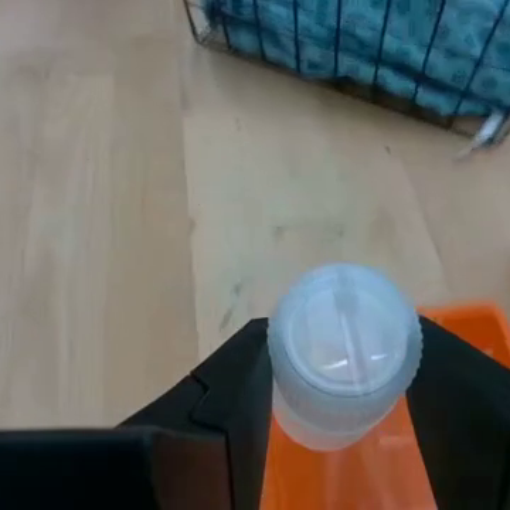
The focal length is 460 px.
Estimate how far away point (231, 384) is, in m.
0.071
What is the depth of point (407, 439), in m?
0.213
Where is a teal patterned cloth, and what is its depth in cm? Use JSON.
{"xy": [469, 30], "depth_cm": 26.4}
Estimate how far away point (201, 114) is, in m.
0.316
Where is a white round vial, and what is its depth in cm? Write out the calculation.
Position in the image: (343, 332)
Endpoints: (281, 299), (390, 409)
Span in pixels = √((390 - 281)² + (409 - 299)²) = 155 px
Physical span ≈ 3.0 cm
Depth = focal length · physical span / span in pixels = 460 · 3.0 / 155 = 8.9 cm
